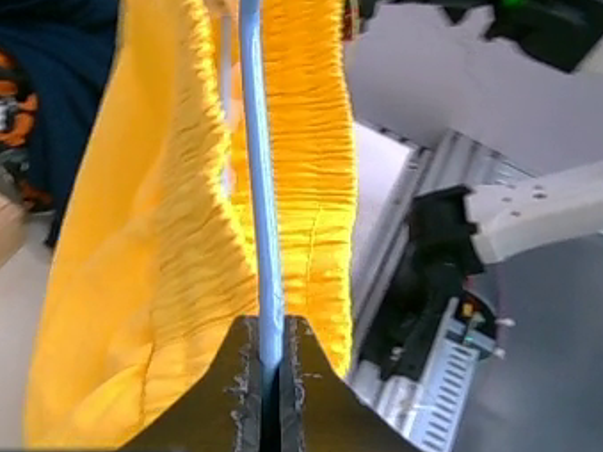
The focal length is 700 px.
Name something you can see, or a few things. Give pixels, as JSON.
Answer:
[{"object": "light blue hanger", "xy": [248, 27]}]

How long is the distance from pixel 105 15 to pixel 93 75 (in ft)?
0.271

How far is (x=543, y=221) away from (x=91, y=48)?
0.462 meters

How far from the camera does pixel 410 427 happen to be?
67.7 cm

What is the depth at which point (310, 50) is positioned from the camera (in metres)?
0.244

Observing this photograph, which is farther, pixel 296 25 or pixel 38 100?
pixel 38 100

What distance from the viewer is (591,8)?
0.451m

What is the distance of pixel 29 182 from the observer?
2.156 feet

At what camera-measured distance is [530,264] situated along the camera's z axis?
0.860m

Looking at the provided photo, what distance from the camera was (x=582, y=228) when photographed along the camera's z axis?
0.612 metres

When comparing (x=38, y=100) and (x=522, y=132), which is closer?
(x=38, y=100)

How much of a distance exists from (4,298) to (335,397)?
0.637 meters

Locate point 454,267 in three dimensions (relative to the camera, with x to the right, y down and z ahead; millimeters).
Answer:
(145, 39, 667)

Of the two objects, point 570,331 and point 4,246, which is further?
point 570,331

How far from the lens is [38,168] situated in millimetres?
655

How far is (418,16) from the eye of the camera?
2.938 feet

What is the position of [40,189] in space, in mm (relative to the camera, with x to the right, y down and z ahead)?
(-252, -36, 660)

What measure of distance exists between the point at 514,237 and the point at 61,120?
43.5cm
